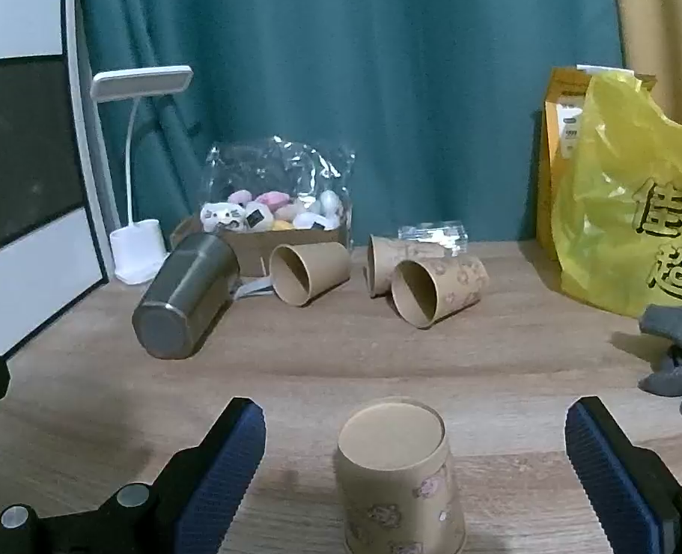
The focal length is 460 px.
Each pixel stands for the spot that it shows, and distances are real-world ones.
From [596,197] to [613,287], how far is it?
102 mm

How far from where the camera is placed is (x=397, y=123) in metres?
0.64

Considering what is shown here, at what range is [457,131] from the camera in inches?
23.86

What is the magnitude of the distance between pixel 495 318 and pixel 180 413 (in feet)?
1.11

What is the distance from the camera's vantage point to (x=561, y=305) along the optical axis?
477mm

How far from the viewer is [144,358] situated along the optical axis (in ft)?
1.62

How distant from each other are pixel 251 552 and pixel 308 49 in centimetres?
59.7

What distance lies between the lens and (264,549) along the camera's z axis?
0.26m

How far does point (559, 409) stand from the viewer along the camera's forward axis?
32.8cm

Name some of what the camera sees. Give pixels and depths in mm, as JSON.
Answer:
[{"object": "cup", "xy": [400, 486], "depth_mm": 193}, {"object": "steel tumbler", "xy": [186, 296], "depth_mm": 473}, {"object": "lamp", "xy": [138, 248], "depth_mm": 698}]

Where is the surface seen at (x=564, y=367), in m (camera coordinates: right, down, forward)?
(0.199, 0.083, 0.376)

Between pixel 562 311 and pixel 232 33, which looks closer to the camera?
pixel 562 311

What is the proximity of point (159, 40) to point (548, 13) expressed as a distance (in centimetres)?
57.1

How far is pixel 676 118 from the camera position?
533 millimetres

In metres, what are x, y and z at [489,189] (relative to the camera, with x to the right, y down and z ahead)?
(0.211, -0.126, 0.630)

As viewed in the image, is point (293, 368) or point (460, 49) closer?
point (293, 368)

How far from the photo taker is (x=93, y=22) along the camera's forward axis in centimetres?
57.4

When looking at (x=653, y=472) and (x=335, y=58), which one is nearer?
(x=653, y=472)
